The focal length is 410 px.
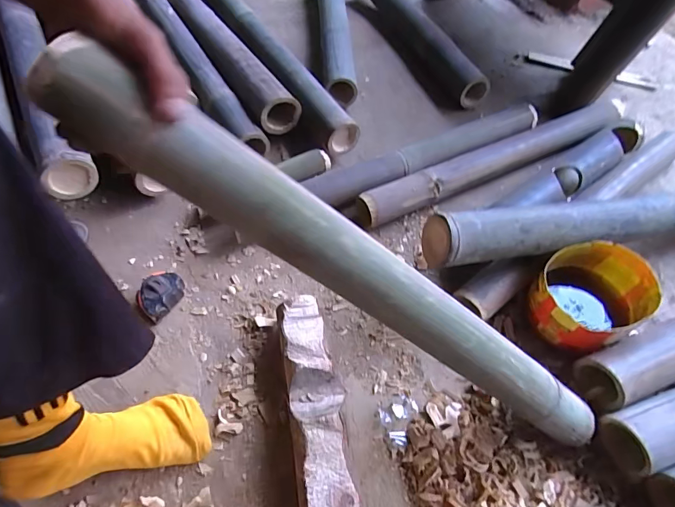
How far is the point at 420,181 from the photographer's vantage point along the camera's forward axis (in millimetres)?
694

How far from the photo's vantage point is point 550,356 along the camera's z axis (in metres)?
0.60

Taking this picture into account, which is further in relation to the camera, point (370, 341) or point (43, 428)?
point (370, 341)

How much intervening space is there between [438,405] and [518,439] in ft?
0.35

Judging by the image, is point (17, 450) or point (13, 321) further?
point (17, 450)

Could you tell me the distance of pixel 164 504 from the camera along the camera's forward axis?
0.48m

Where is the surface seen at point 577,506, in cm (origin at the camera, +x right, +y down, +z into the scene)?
(28.6, 30.1, 48.6)

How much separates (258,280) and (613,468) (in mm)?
548

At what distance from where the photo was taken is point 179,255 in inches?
26.85

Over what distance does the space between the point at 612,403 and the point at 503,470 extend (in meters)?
0.17

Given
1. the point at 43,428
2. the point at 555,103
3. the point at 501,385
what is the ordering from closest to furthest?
1. the point at 43,428
2. the point at 501,385
3. the point at 555,103

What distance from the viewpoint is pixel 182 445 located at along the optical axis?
501mm

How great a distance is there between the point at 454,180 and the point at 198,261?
1.504ft

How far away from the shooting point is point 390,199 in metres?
0.69

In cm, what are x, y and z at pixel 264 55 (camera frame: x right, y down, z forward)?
(-15.7, -42.9, 88.4)

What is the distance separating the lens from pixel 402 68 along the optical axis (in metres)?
0.95

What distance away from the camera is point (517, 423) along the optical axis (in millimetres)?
543

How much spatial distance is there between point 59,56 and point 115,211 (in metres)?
0.54

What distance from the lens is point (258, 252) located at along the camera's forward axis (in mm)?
690

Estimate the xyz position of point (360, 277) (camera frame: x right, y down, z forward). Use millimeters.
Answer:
(20, 21, 360)

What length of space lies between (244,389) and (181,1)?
3.391 feet

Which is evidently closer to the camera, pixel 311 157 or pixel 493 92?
pixel 311 157

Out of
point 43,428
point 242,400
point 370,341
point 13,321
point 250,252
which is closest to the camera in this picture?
point 13,321
